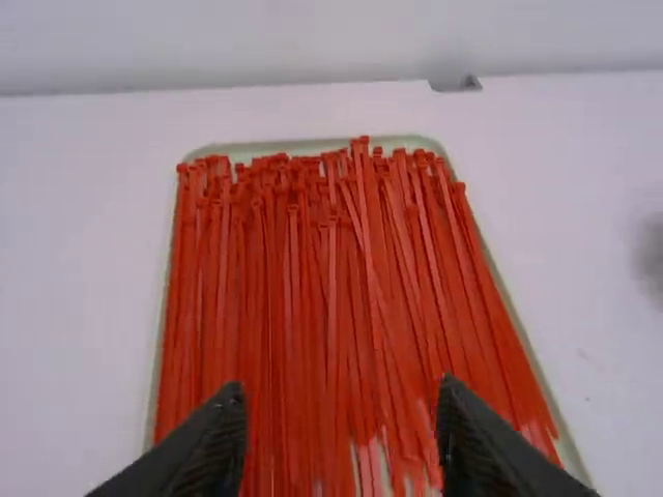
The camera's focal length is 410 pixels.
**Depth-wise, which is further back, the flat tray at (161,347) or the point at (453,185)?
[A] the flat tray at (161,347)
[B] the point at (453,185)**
B

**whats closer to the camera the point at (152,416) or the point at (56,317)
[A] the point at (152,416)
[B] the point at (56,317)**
A

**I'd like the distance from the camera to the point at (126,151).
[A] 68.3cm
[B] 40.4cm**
B

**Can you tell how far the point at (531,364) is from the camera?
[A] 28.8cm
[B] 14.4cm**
A

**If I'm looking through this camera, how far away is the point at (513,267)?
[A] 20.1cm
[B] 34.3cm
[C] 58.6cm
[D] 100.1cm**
B

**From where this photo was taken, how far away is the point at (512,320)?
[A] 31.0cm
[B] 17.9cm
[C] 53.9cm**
A

